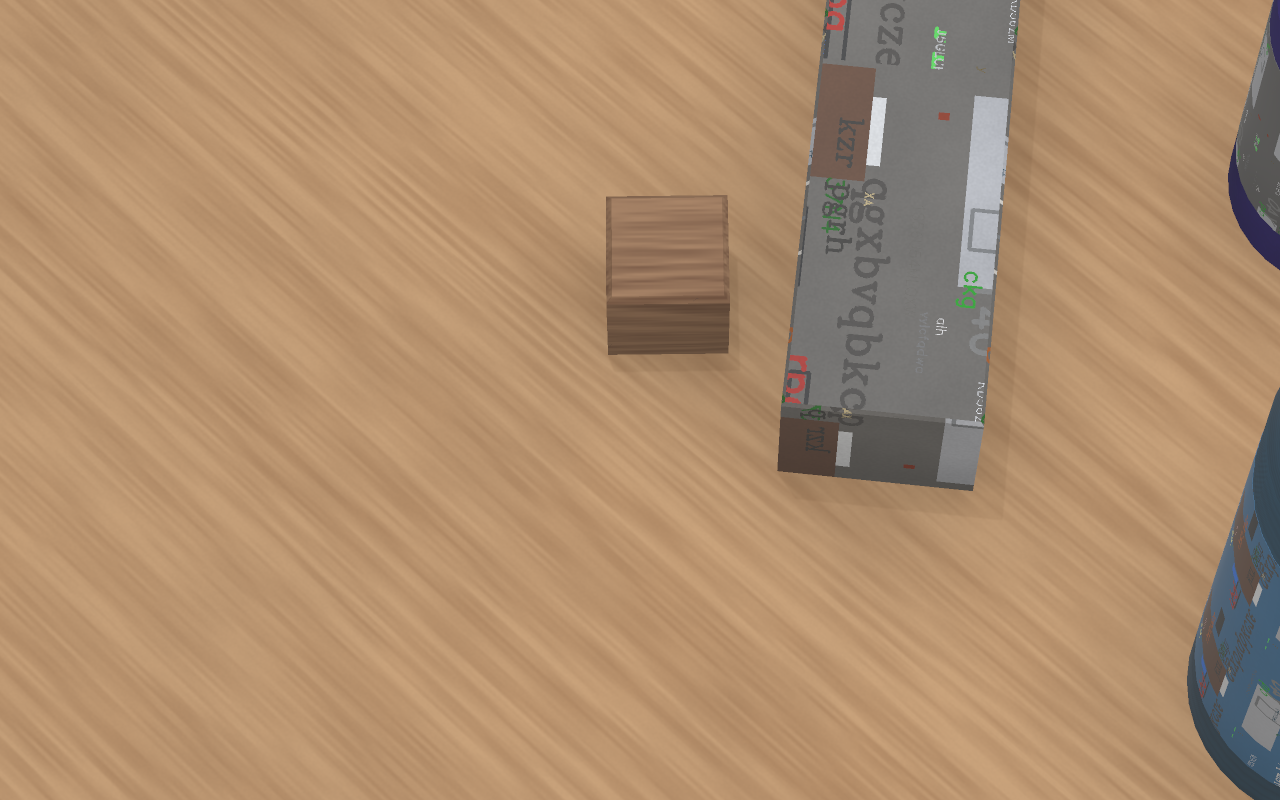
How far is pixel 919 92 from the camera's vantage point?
89.2 cm

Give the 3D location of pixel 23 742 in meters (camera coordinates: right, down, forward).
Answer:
(-0.143, 0.079, 0.860)

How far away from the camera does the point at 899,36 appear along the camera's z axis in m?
0.90

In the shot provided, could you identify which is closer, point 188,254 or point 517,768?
point 517,768

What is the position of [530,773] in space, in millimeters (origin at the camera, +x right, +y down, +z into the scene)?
(-25, 86, 856)

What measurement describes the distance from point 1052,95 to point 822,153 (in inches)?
3.16

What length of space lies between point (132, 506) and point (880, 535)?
0.587ft

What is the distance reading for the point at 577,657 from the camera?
86.8 cm

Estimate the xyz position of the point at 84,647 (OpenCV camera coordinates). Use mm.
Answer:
(-130, 58, 871)

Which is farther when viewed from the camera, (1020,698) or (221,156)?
(221,156)

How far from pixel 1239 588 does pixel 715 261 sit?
160mm

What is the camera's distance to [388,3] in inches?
37.31

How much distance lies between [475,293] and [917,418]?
0.402ft

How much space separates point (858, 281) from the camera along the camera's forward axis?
86.9 centimetres

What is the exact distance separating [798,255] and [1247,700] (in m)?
0.15

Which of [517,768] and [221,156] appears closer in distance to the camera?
[517,768]

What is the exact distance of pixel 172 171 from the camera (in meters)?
0.93

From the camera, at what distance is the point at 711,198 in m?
0.89

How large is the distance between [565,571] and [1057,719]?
0.12m

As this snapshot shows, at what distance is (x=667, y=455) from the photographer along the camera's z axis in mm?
891

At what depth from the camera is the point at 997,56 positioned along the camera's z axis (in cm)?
89.6
